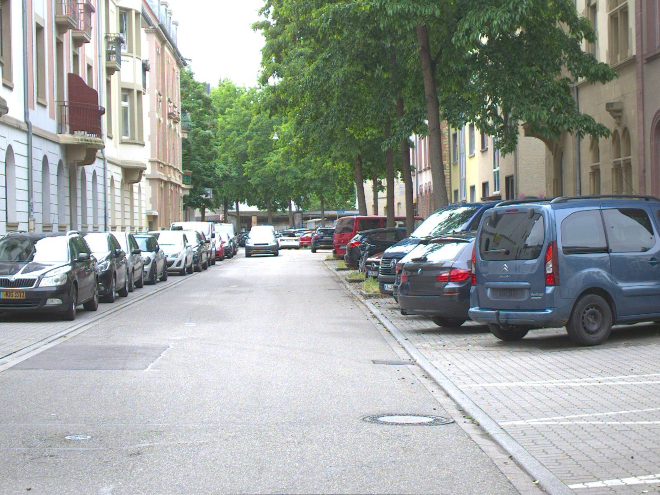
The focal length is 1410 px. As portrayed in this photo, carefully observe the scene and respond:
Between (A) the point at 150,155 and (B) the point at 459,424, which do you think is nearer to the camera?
(B) the point at 459,424

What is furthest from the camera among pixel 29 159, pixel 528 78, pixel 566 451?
pixel 29 159

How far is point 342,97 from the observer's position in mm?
44145

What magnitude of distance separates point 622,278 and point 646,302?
0.47 m

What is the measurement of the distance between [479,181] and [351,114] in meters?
21.2

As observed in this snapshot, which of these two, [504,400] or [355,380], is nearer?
[504,400]

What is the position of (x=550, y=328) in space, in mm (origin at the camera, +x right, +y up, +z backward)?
(2662, -975, -17093)

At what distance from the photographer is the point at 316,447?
10256mm

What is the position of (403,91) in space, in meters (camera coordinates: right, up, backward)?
(2.09, 4.40, -40.18)

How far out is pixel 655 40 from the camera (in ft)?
106

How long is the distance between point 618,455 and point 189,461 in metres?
2.95

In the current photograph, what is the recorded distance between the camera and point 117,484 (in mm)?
8631

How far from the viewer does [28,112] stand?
35.7 meters

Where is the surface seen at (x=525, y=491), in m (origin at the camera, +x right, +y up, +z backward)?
(1.18, -1.46, -8.54)

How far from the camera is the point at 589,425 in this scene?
11.2 metres

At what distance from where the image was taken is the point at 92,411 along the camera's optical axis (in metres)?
12.3

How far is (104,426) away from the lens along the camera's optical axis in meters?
11.2

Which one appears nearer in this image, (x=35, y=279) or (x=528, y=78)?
(x=35, y=279)

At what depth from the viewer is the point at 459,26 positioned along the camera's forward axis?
106ft

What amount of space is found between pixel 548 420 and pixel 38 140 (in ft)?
88.8

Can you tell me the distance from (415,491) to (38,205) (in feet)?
95.8

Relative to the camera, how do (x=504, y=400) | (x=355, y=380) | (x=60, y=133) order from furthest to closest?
(x=60, y=133) > (x=355, y=380) > (x=504, y=400)

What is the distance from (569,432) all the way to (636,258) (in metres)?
7.06
